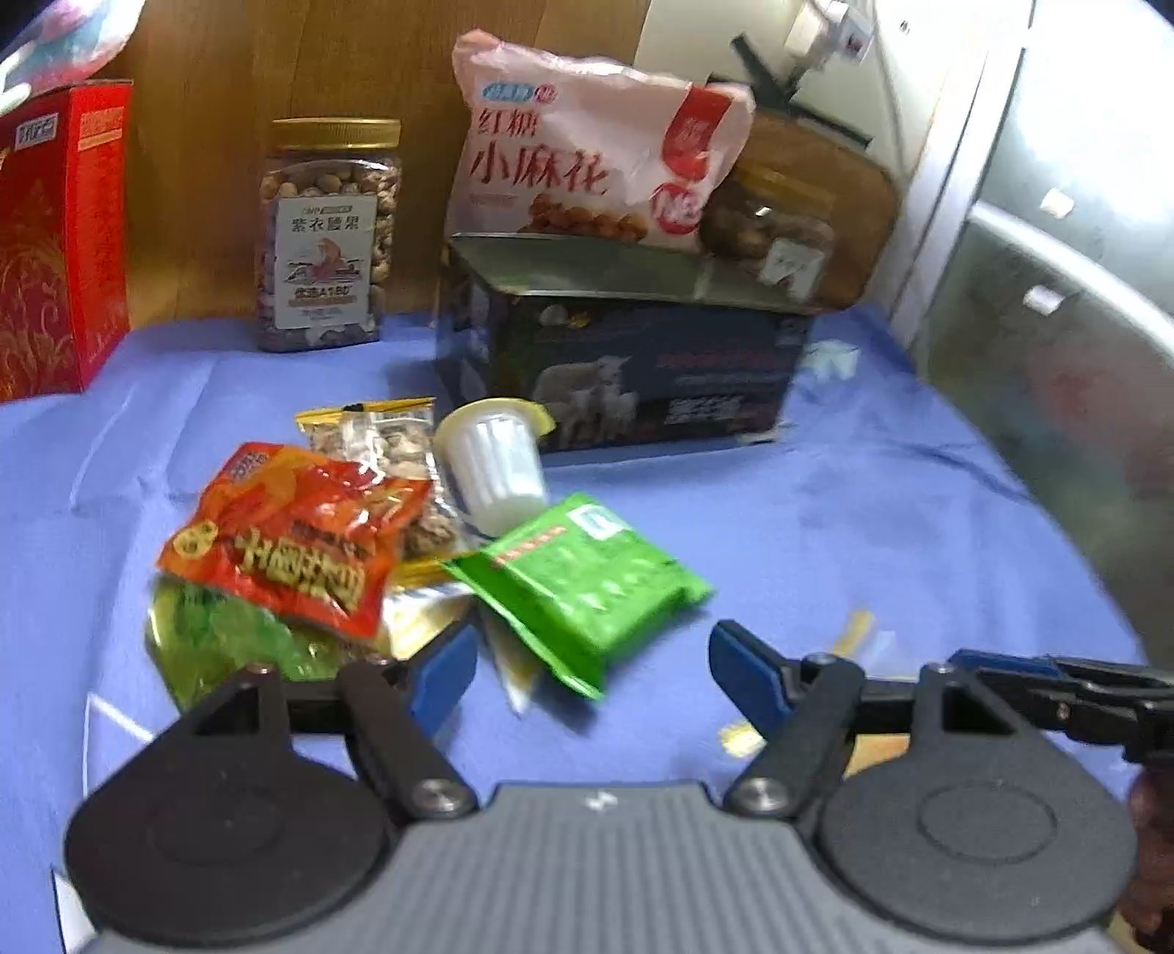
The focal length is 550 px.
Operator: If the orange-red packet near (293, 536) were knocked directly away from the white jelly cup, would it slide toward the left or right edge of the picture?
Robot: Left.
Operator: Between the nut jar and the green packet near (588, 580), which has the larger pixel column number, counting from the image's left edge: the nut jar or the green packet near (588, 580)?
Robot: The green packet.
Operator: From the camera's view, which side of the green packet near (588, 580) faces away from the nut jar, right or left, so a sideways reach there won't hit the nut jar?
Robot: Right.
Operator: To move the orange-red packet near (293, 536) toward the frame edge it is already nearest, should the wrist yaw left or right?
Robot: Right.
